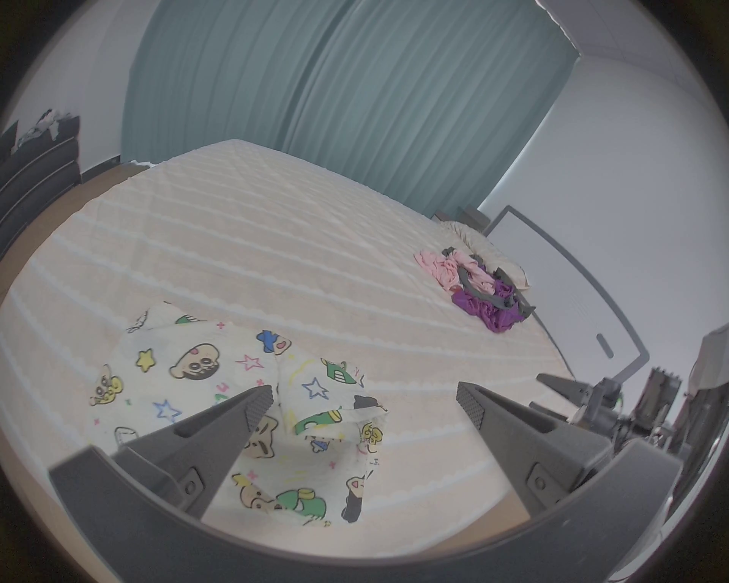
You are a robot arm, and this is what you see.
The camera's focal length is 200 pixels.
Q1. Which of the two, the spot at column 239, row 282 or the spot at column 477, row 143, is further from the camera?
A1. the spot at column 477, row 143

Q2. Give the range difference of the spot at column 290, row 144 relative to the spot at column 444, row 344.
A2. 0.733 m

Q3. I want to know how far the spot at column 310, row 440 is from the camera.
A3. 0.149 m

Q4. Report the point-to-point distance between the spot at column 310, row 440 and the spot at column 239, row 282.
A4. 0.244 m

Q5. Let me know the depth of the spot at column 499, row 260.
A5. 1.072 m

